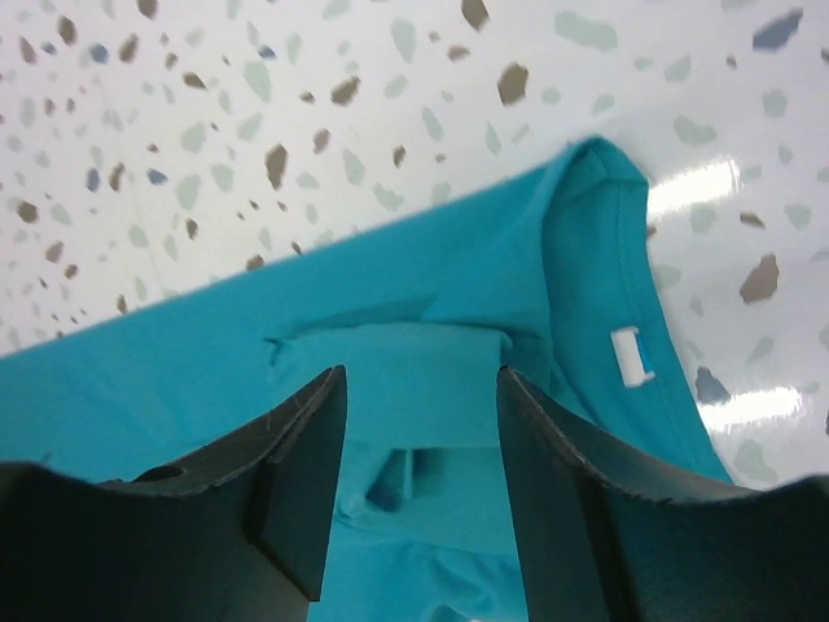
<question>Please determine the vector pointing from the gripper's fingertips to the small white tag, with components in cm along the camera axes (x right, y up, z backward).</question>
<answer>9.8, -0.4, -8.3</answer>
